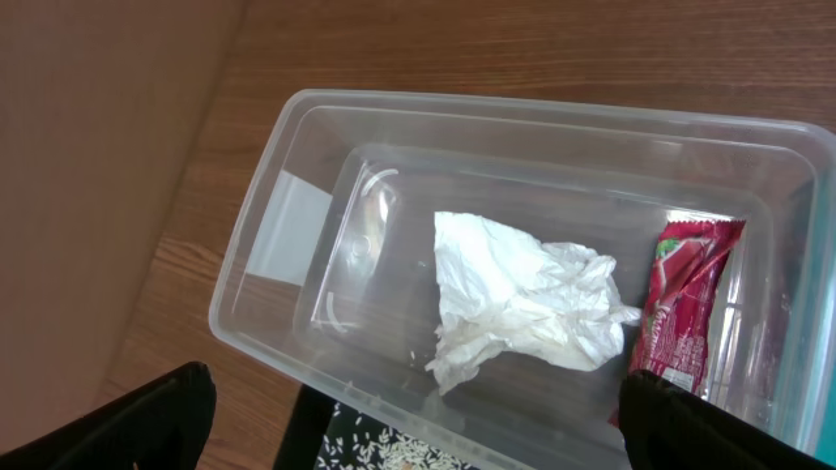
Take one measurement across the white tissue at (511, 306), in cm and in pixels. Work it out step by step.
Real size ~ 12.2 cm
Endpoints: (440, 303), (638, 314)
Size in pixels = sqrt((638 - 440)**2 + (314 - 303)**2) = 198 px
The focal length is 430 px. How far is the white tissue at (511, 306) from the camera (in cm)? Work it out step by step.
Depth = focal length * real size / size in pixels = 430 * 12.2 / 198 = 26.5 cm
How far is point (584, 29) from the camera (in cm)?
34.5
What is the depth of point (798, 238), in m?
0.193
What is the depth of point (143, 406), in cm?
7.1
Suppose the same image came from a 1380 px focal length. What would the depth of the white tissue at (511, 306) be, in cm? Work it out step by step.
Depth = focal length * real size / size in pixels = 1380 * 12.2 / 198 = 85.0 cm
